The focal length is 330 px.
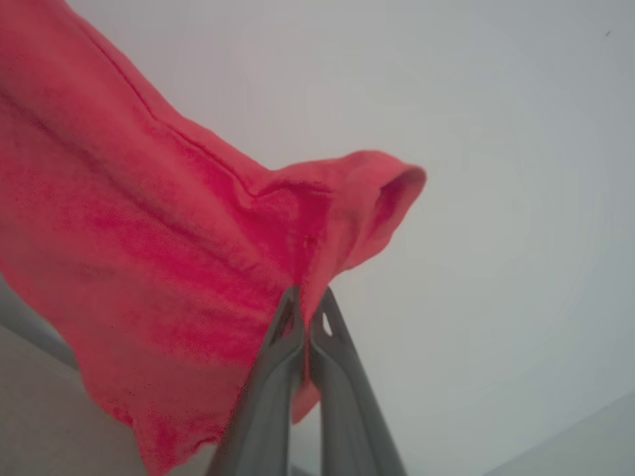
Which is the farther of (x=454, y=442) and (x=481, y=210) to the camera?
(x=454, y=442)

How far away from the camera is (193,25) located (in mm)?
205

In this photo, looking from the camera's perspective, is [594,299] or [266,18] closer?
[266,18]

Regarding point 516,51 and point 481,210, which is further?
point 481,210

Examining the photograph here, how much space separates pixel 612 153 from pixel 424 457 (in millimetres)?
362

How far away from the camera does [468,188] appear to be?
0.775 ft

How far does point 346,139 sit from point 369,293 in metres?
0.13

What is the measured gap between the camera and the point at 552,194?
0.760 feet

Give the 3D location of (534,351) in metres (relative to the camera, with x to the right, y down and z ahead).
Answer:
(0.192, 0.100, 0.297)

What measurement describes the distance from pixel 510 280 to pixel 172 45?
0.30m

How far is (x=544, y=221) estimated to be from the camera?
241 millimetres

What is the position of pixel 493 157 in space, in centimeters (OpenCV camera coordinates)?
(11.8, -5.4, 22.4)

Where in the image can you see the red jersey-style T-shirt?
[141,219]

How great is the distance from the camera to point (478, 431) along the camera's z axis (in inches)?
13.98

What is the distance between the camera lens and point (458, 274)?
26.9cm

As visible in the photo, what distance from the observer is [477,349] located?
30.3cm

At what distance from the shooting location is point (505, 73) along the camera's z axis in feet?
0.66

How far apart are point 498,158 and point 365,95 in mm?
99
